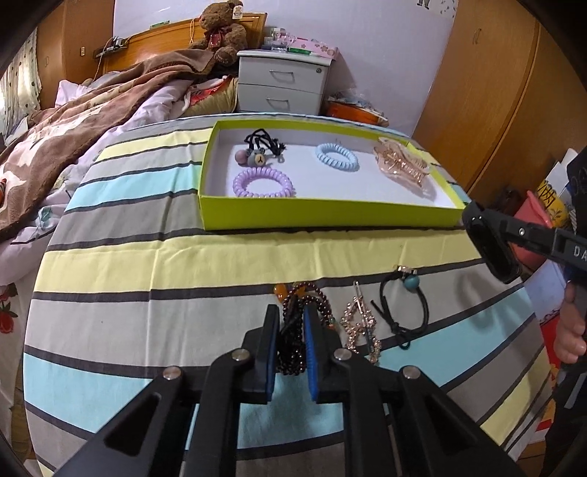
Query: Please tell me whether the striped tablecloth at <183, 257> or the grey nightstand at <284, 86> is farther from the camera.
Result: the grey nightstand
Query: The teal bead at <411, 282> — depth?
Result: 16.0 centimetres
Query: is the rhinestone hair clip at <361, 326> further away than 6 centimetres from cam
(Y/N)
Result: Y
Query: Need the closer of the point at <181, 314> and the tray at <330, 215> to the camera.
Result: the point at <181, 314>
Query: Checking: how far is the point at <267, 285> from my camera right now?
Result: 15.0 centimetres
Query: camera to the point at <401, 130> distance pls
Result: 120.7 centimetres
